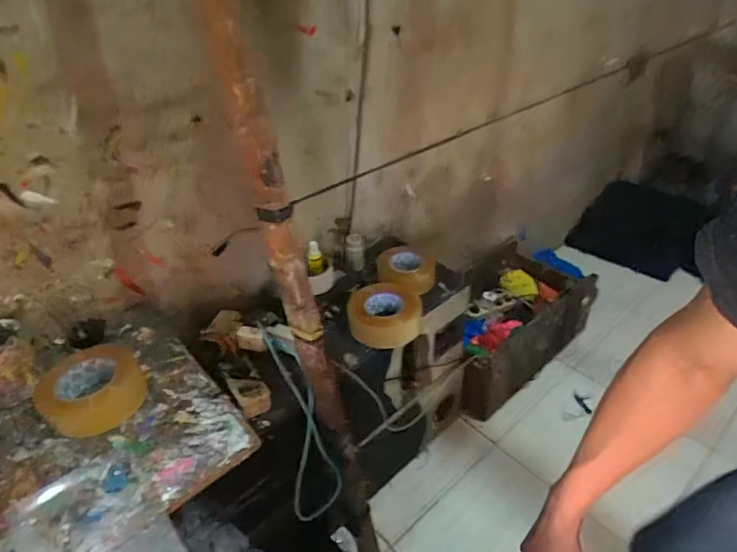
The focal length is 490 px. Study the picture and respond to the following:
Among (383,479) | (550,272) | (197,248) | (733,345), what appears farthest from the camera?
(550,272)

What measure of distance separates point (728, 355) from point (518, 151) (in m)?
1.166

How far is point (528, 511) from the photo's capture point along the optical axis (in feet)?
3.913

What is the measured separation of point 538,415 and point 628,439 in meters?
0.931

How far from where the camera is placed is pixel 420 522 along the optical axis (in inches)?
45.49

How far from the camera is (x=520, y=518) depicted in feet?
3.880

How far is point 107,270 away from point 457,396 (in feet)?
2.946

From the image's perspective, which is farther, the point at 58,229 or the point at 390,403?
the point at 390,403

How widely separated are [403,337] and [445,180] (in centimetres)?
57.8

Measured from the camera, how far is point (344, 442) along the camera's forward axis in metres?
0.999

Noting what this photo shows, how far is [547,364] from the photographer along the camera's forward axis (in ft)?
4.692

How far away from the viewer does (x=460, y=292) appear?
1053mm

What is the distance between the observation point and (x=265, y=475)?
907 mm

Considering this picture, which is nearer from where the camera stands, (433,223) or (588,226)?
(433,223)

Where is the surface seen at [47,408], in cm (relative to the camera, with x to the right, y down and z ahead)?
(-44.2, 18.3, 67.7)

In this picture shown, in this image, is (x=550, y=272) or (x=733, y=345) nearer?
(x=733, y=345)

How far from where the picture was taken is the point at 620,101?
1.591m

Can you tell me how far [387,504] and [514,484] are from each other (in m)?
0.334

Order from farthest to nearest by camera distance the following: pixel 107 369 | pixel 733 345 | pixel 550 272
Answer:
pixel 550 272 > pixel 107 369 > pixel 733 345

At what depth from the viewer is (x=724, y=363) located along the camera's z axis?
406 millimetres

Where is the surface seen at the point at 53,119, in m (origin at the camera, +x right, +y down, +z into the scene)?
(-0.439, -0.218, 0.684)

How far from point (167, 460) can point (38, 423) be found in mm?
202

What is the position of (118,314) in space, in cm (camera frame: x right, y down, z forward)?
(-42.9, 6.7, 84.5)
